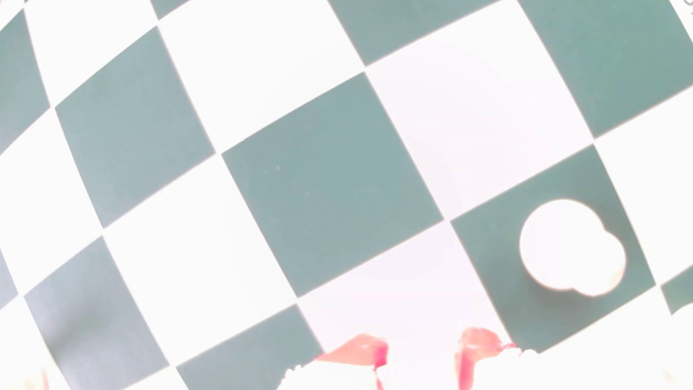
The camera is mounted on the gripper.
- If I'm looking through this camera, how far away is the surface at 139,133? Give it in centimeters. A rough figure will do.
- 13 cm from the camera.
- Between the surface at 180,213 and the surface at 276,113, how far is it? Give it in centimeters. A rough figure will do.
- Around 3 cm, point to point.
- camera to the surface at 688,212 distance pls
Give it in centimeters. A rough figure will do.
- The surface at 688,212 sits about 12 cm away.
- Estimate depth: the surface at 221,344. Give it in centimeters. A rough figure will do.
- Roughly 13 cm.
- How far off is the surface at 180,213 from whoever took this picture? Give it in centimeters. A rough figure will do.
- Somewhere near 13 cm.
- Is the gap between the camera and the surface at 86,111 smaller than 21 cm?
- Yes.
